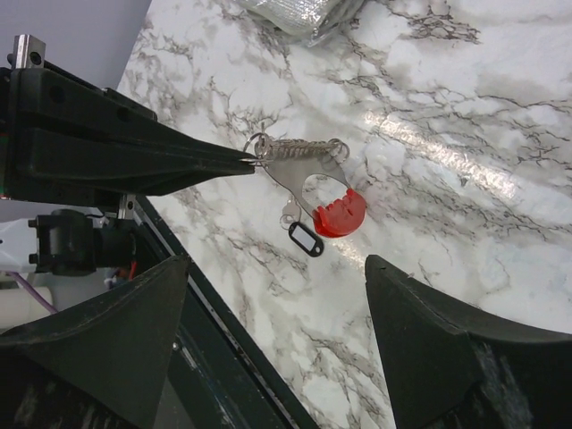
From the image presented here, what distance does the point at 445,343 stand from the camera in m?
0.072

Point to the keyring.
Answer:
(304,171)

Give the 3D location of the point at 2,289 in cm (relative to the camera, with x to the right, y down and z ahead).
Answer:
(-60.1, 15.3, 72.8)

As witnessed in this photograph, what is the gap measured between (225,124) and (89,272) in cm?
28.7

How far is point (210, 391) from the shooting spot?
449 millimetres

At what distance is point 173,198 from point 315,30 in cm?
31.5

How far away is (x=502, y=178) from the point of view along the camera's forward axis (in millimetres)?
275

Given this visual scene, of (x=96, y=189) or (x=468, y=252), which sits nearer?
(x=96, y=189)

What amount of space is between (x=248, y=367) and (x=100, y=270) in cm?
38.3

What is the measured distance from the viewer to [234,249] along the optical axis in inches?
17.52

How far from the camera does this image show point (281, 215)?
40.3 centimetres

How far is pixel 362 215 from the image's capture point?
0.304m

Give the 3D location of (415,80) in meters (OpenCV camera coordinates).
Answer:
(0.117, -0.125, 0.322)

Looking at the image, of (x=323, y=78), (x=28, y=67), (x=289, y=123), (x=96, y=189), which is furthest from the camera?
(x=289, y=123)

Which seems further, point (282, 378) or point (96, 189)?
point (282, 378)

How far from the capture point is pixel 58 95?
16.3 centimetres

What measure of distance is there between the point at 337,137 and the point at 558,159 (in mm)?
189

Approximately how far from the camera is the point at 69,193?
0.188 meters
